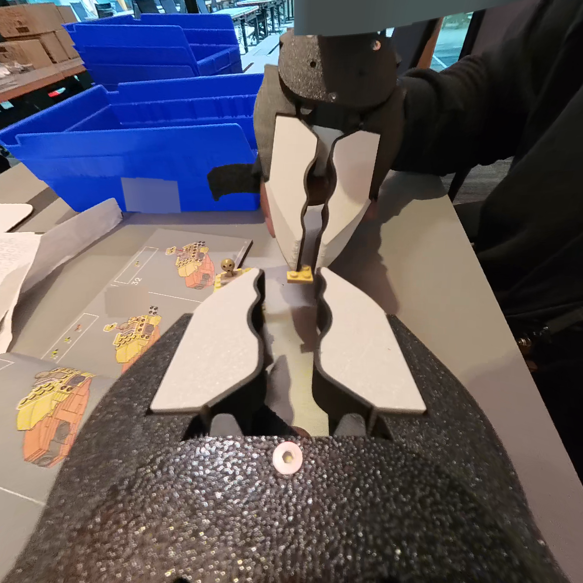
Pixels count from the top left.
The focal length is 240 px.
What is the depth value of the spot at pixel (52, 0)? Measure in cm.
469.6 cm
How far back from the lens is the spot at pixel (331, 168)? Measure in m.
0.152 m
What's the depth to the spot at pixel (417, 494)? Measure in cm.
4.4 cm
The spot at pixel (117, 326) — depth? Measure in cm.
21.9 cm
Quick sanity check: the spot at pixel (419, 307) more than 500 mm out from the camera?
no
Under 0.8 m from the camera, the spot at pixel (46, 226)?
yes
